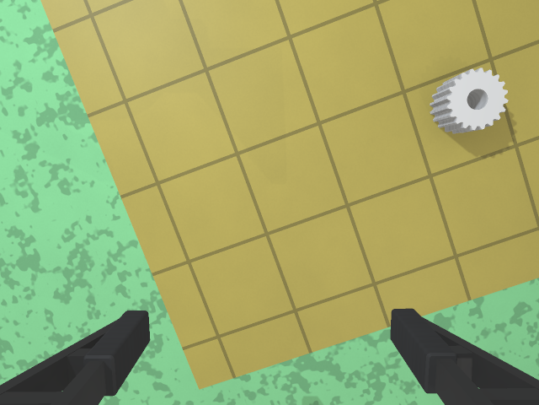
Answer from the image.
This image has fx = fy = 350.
TCP delta to the gear: Right by 95 mm, up by 73 mm, forward by 68 mm
claw tip to pixel (265, 33) distance: 135 mm
pixel (107, 200) lateral side vs the fingertips: Left
pixel (187, 49) offset from the fingertips along pointing direction: 84 mm
pixel (187, 49) sideways distance from gripper: Left by 40 mm
jaw tips to pixel (107, 200) forward along the gripper's axis: 83 mm
